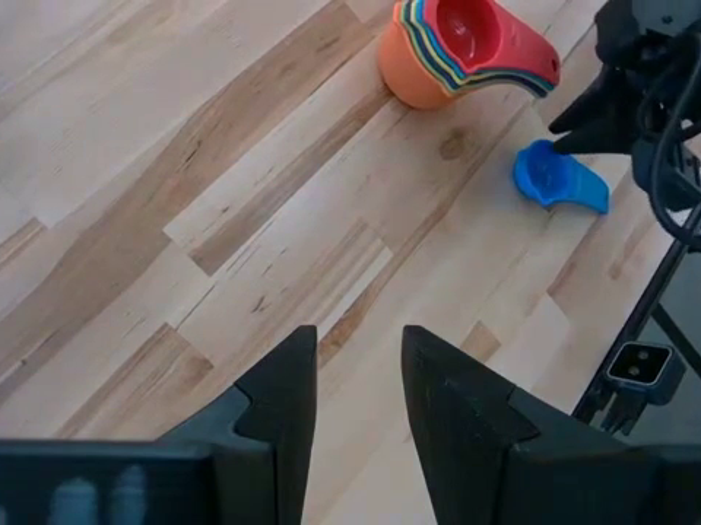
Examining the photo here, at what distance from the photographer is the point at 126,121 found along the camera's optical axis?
0.979 feet

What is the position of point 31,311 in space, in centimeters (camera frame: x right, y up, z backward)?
(-18.9, -2.9, -26.6)

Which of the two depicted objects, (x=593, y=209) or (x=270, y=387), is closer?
(x=270, y=387)

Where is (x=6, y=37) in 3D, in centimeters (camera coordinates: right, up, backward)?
(-20.8, 13.7, -27.3)

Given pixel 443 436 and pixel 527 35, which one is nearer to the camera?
pixel 443 436

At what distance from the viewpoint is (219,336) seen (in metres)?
0.312

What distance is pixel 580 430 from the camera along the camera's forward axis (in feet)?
0.209

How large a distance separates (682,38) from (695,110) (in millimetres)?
57

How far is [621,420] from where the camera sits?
1.389ft

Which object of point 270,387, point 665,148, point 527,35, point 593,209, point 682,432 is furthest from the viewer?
point 682,432

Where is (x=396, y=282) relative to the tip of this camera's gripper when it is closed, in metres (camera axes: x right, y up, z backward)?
(0.032, 0.005, -0.264)

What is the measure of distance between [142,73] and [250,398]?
0.999 ft

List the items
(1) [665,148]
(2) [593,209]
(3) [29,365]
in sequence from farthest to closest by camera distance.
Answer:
(2) [593,209] → (1) [665,148] → (3) [29,365]

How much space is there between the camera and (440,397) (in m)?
0.082

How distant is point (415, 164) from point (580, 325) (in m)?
0.223

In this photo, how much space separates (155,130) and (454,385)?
11.50 inches

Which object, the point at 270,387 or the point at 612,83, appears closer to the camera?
the point at 270,387

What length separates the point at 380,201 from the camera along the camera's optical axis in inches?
14.72

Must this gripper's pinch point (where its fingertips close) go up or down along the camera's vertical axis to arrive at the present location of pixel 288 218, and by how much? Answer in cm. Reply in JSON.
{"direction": "up", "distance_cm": 5.2}

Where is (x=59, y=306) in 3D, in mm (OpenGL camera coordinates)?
(-175, -27, -273)

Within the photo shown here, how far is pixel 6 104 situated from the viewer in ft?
0.886

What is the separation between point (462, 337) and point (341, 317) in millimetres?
111

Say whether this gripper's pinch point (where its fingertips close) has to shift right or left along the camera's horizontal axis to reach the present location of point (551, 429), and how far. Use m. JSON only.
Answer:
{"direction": "right", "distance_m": 0.023}

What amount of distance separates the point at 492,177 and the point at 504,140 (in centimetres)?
3.8

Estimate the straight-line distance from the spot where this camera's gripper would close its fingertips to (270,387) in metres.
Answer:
0.041

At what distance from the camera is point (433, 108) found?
39.8cm

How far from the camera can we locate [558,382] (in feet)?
1.431
